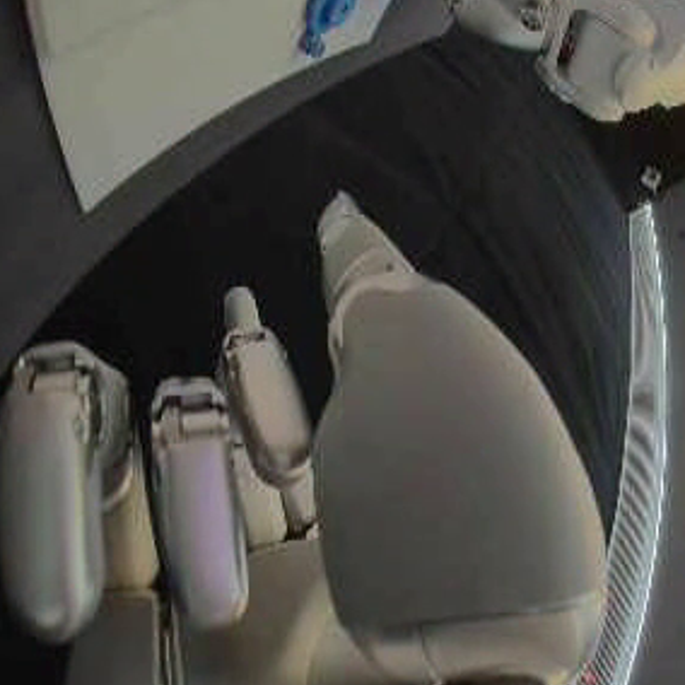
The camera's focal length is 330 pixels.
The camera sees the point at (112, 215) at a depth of 223 millimetres.
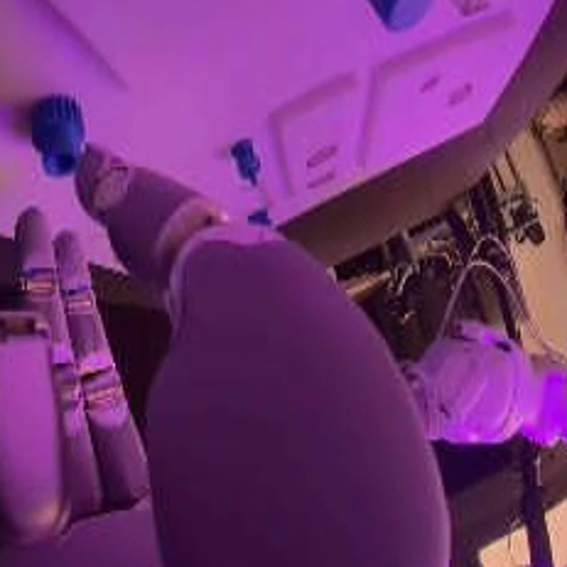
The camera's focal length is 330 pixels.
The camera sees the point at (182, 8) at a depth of 98 millimetres.
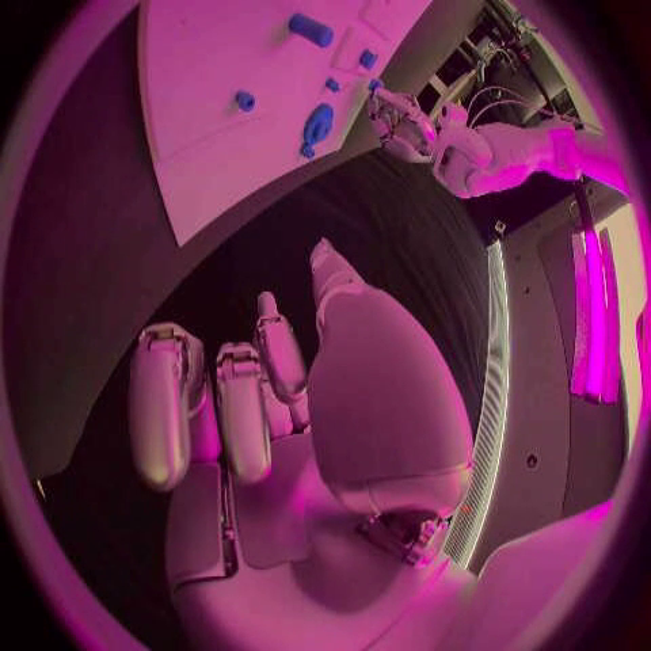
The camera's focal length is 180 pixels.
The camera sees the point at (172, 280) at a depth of 216 millimetres.
